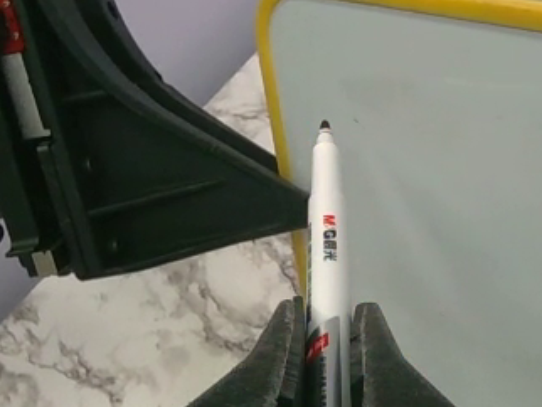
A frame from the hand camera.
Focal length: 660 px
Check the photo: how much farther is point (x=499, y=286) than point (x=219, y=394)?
0.10 m.
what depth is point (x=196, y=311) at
0.52 m.
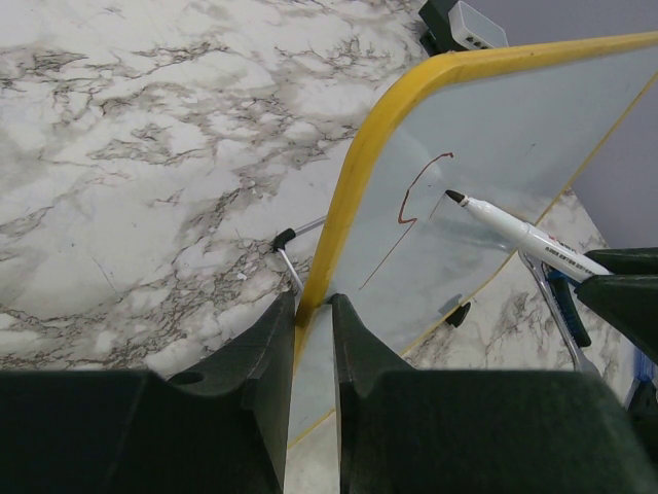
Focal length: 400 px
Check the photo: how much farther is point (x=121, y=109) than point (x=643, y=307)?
0.18 m.
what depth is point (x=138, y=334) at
0.29 m.
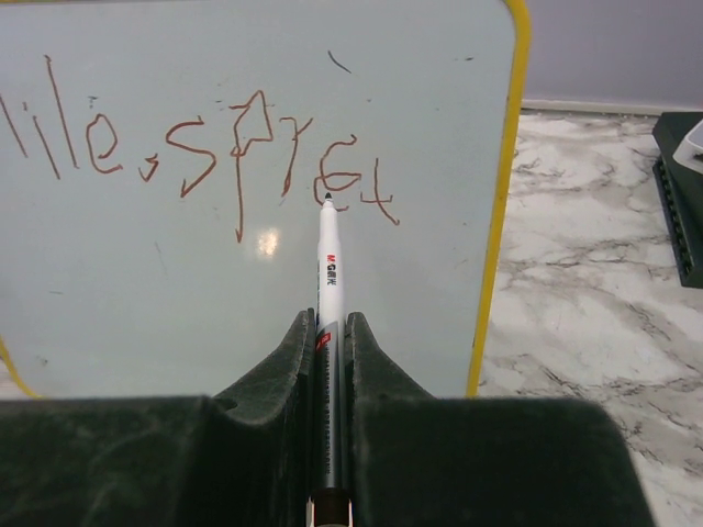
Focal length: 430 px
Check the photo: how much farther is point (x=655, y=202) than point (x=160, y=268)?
0.18 m.
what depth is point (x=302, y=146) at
0.21 m.
